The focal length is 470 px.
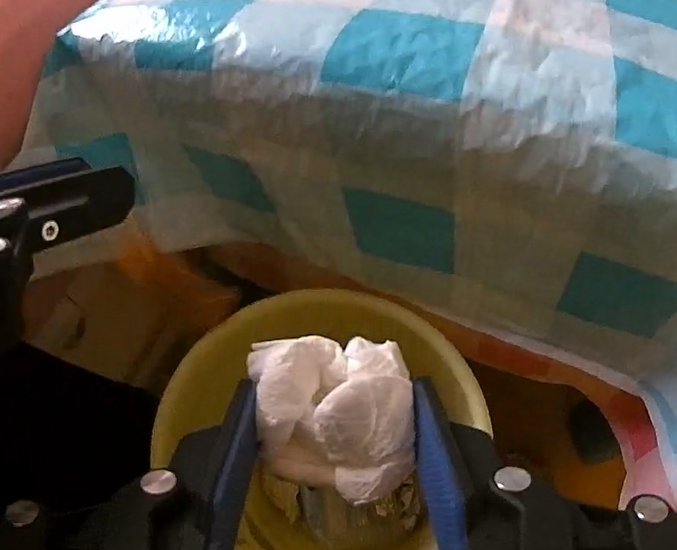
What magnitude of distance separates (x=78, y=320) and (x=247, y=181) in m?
0.25

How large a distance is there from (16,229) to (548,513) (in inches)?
4.51

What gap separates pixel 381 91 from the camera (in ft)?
0.54

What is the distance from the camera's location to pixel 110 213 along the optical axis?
122 millimetres

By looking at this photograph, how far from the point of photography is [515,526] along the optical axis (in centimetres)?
6.4

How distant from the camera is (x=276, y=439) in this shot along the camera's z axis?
0.351ft

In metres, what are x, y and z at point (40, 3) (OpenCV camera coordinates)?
(-0.200, -0.184, 0.230)

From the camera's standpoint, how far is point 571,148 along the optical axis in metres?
0.14

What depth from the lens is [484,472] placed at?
7.7cm

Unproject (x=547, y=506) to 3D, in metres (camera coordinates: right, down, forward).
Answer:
(0.035, 0.038, 0.065)

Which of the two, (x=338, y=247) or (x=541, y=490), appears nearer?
(x=541, y=490)

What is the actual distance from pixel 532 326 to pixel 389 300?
0.10 meters

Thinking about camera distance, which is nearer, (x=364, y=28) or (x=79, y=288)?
(x=364, y=28)

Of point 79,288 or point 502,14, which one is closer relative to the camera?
point 502,14

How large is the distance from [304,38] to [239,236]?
176mm

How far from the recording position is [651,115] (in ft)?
0.45

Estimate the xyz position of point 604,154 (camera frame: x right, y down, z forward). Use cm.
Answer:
(9.1, -4.1, 13.8)

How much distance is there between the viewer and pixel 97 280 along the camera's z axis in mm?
398

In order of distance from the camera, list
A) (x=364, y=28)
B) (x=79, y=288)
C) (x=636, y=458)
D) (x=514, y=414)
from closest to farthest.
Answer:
(x=364, y=28)
(x=636, y=458)
(x=79, y=288)
(x=514, y=414)

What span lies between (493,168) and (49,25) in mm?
287

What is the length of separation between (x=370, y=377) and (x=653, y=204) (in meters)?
0.12

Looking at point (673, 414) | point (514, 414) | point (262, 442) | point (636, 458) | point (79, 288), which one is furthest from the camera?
point (514, 414)

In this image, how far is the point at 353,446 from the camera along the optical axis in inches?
4.17
